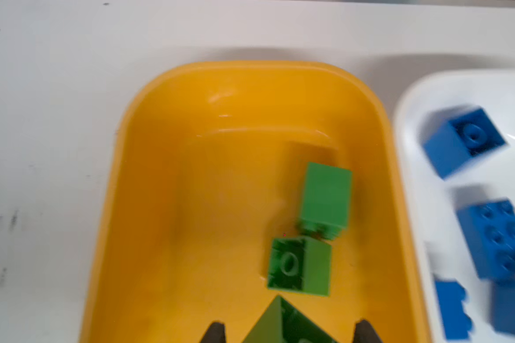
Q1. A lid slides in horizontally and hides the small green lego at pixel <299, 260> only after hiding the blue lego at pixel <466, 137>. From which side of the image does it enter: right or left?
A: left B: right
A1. B

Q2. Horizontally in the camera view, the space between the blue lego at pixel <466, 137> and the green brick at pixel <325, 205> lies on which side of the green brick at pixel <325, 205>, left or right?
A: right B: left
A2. A

